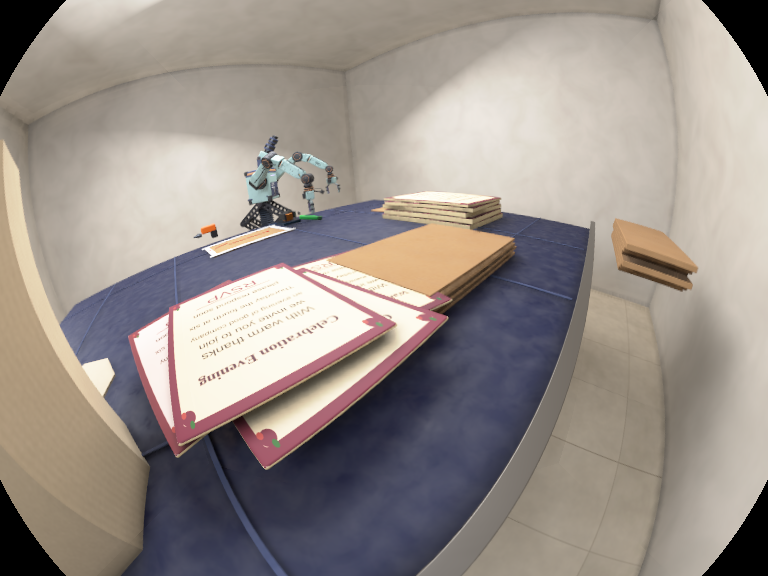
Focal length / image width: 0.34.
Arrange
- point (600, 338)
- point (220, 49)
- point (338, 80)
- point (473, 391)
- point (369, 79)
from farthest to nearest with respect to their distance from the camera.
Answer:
point (338, 80) → point (369, 79) → point (220, 49) → point (600, 338) → point (473, 391)

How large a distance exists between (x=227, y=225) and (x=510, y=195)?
3.26 metres

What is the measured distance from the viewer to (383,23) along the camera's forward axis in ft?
5.63

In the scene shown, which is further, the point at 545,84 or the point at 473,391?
the point at 545,84

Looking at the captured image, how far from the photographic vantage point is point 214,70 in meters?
1.84

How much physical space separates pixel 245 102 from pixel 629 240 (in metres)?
3.77

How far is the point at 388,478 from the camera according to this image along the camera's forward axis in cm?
23.8

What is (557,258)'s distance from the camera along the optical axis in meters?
0.79

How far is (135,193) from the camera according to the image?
5.773 feet

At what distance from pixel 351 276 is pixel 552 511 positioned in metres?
1.13

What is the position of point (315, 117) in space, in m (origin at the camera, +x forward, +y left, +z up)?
(3.066, 0.983, 2.446)

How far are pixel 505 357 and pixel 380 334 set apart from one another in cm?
22.6

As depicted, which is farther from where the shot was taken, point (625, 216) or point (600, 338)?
point (625, 216)

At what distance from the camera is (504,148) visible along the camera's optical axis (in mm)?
2156

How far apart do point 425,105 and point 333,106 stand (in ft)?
5.00

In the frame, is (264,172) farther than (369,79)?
No

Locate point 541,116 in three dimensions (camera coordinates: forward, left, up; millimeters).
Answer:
(1736, -1479, 1611)

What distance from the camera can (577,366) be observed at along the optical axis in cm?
121.3

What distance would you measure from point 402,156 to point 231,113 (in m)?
2.29

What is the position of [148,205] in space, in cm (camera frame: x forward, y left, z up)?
(192.3, 261.7, 91.7)

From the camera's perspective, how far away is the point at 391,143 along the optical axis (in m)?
3.12

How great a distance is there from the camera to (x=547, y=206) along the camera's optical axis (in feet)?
6.85

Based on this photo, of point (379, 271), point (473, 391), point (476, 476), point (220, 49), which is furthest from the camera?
point (220, 49)
